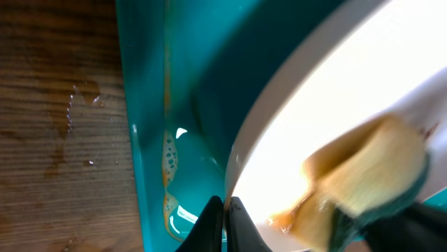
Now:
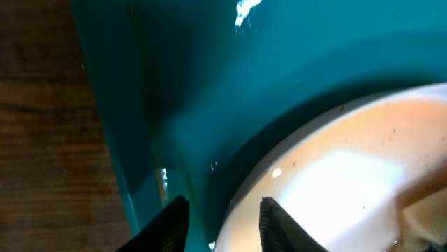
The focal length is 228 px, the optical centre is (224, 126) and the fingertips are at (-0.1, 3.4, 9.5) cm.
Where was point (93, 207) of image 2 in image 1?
[72, 113]
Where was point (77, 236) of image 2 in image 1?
[49, 153]
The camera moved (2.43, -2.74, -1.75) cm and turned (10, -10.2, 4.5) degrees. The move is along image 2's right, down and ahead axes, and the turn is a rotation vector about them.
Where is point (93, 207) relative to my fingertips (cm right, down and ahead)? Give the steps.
In image 1: (72, 113)
Lens distortion: small
Without the rotation = (72, 113) rotated by (-10, 10.2, -4.5) degrees = (125, 162)
Parallax in y = 162 - 207 = -45 px
Pixels from centre = 162 - 126 = 36 px
Depth = (focal length * move down - pixels from centre * move ahead) / parallax = (228 * (-2.74) - 36 * (-1.75)) / (-45) = (-624.72 - (-63)) / (-45) = -561.72 / (-45) = 12.5 cm
Right of the camera = (x - centre x) * depth / focal length = (93 - 224) * 12.5 / 228 = -7.2 cm
Down from the camera = (y - centre y) * depth / focal length = (207 - 126) * 12.5 / 228 = 4.4 cm
Offset = (right, down, depth) - fingertips = (-7.2, 4.4, 12.5) - (-0.1, 3.4, 9.5) = (-7.1, 1.0, 3.0) cm
Would closing now pinch that exact spot? no
